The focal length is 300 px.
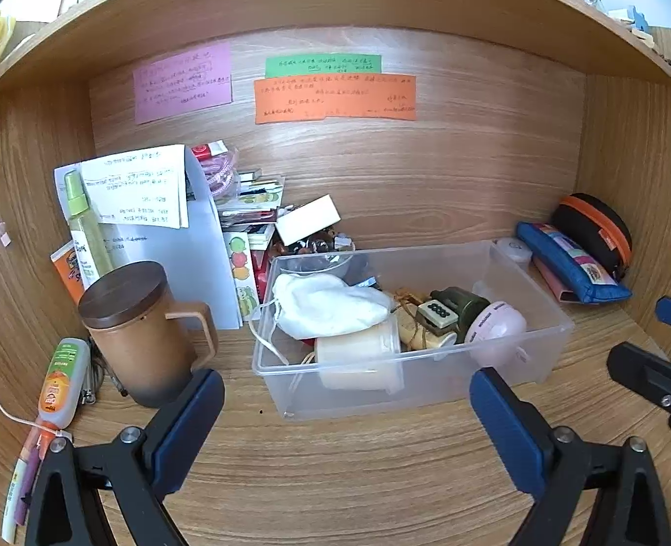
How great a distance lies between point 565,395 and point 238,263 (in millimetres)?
367

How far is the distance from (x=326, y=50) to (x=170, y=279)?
331 mm

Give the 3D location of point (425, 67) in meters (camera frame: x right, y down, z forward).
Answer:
(0.115, -0.273, 0.318)

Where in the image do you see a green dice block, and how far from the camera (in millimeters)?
(438,314), 269 millimeters

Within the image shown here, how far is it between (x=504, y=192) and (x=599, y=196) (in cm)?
17.8

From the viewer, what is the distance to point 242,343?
313mm

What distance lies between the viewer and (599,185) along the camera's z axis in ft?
1.11

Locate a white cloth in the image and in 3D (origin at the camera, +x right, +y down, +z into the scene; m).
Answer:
(328,306), at (-0.006, 0.025, 0.225)

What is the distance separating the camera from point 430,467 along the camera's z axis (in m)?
0.18

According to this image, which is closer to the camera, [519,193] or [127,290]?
[127,290]

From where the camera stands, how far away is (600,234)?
298 millimetres

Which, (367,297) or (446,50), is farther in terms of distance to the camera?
(446,50)

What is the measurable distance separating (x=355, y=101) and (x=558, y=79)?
1.123 feet

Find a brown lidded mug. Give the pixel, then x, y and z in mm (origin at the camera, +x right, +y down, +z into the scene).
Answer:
[142, 331], at (-150, 43, 195)

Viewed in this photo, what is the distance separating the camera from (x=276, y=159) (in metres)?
0.38

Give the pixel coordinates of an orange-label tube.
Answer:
(61, 386)

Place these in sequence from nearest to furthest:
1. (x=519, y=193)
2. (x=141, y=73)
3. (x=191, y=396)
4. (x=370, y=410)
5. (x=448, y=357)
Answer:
(x=191, y=396), (x=448, y=357), (x=370, y=410), (x=141, y=73), (x=519, y=193)

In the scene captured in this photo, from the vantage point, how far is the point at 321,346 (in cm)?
22.9

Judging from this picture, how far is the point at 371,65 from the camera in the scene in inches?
12.45

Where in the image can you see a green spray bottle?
(83,223)

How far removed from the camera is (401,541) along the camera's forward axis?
13.4cm

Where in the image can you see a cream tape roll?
[358, 356]

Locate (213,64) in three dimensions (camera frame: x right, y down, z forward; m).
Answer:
(-0.158, -0.268, 0.297)
